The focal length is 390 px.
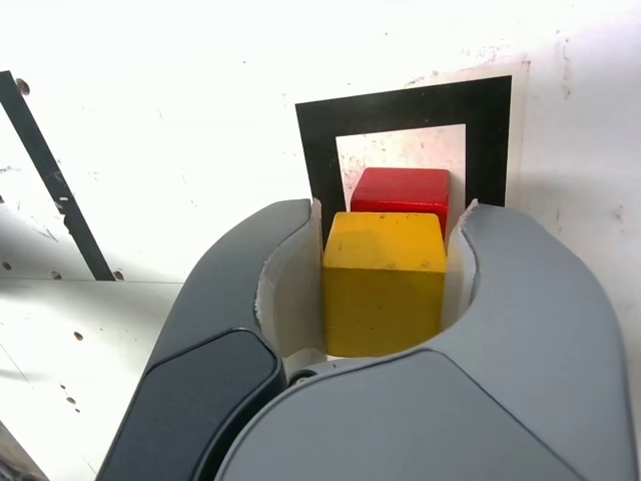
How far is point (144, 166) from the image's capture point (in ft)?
0.776

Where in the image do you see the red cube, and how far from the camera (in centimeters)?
[401, 187], 17.4 centimeters

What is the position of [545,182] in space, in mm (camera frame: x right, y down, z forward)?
(106, -27, 180)

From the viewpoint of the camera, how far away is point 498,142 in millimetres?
177

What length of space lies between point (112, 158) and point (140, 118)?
37 millimetres

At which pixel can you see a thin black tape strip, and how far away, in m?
(51,175), 0.260 m

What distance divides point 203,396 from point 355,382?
0.025 metres

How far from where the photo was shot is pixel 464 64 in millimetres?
165

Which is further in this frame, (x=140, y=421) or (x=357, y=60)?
(x=357, y=60)

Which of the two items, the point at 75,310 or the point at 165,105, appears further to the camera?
the point at 75,310

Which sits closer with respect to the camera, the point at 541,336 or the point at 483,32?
the point at 541,336

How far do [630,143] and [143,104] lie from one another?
23.7 centimetres

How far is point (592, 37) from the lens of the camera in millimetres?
150

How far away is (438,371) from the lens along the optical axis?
0.197 ft

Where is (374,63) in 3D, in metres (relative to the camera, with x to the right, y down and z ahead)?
(0.025, -0.080, 0.175)

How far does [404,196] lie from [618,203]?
0.331ft

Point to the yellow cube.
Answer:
[385, 281]

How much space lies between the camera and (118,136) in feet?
0.756

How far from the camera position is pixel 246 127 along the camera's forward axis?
206mm

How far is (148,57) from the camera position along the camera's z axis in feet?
0.661
